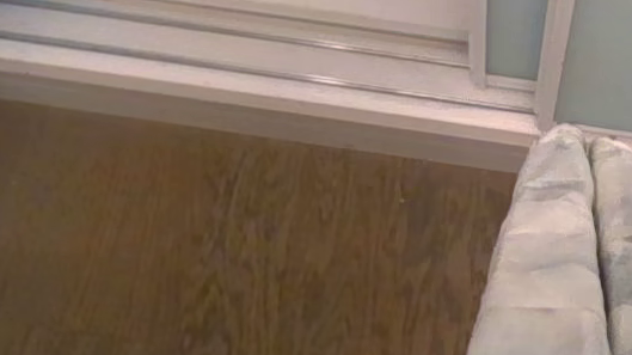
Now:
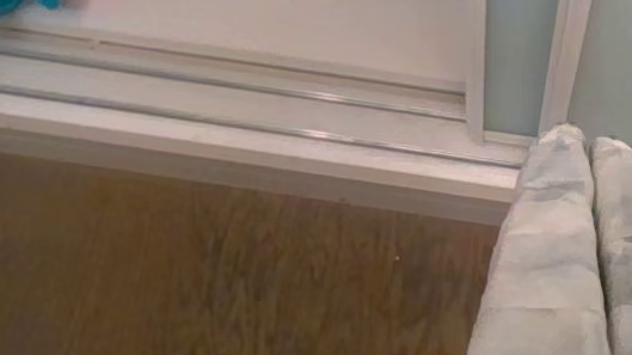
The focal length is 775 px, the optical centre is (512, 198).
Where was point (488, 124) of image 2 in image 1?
[490, 70]
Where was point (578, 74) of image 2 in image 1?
[576, 3]
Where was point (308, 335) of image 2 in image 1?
[317, 273]
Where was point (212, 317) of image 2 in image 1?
[224, 256]
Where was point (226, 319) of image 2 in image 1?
[237, 258]
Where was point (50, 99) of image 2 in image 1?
[67, 47]
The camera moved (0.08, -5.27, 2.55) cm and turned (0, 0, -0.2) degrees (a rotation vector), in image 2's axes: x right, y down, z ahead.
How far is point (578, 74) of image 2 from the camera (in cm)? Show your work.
Same point in image 1: (576, 3)
Lens distortion: small
Corrected for the turn = (576, 3) rotated by (0, 0, 0.2) degrees = (577, 3)
Shift in y = 3 − 74 = -71 px
Pixels from centre = 3 − 198 = -195 px
Depth = (focal length × move down − pixels from centre × move ahead) ÷ shift = (775 × (-5.27) − (-195) × 2.55) ÷ (-71) = (-4084.25 − (-497.25)) ÷ (-71) = -3587 ÷ (-71) = 50.5 cm
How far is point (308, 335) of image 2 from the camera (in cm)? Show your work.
Same point in image 1: (317, 273)
Lens distortion: small
Corrected for the turn = (317, 273) rotated by (0, 0, 0.2) degrees = (317, 272)
Shift in y = 272 − 335 = -63 px
Pixels from centre = 272 − 198 = 74 px
Depth = (focal length × move down − pixels from centre × move ahead) ÷ shift = (775 × (-5.27) − 74 × 2.55) ÷ (-63) = (-4084.25 − 188.7) ÷ (-63) = -4272.95 ÷ (-63) = 67.8 cm
